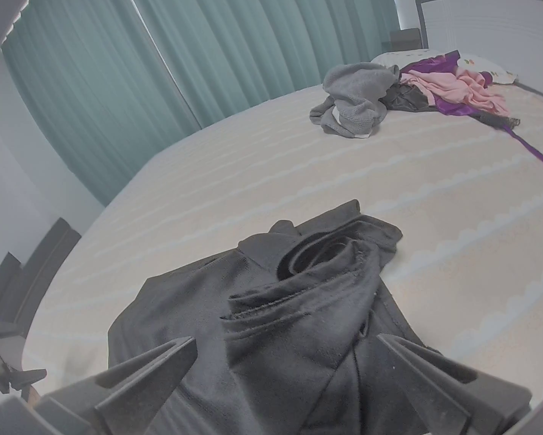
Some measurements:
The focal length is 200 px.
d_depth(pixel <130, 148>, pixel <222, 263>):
1418 mm
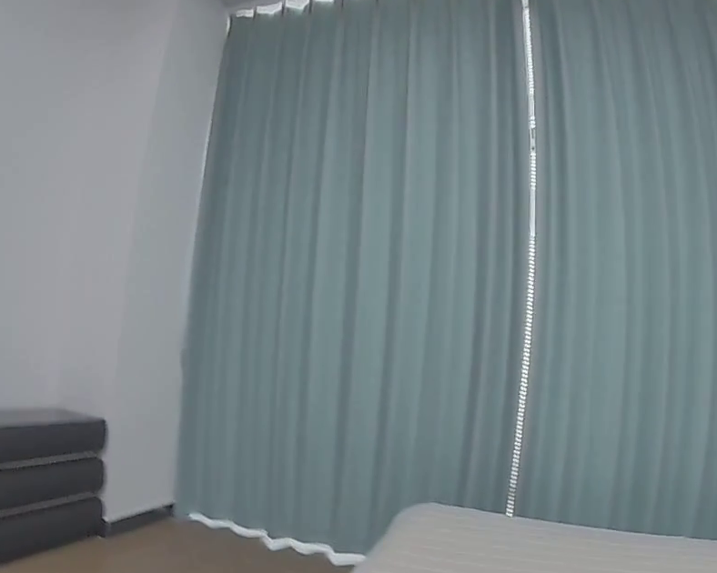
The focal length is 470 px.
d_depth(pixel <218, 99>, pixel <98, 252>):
565 mm
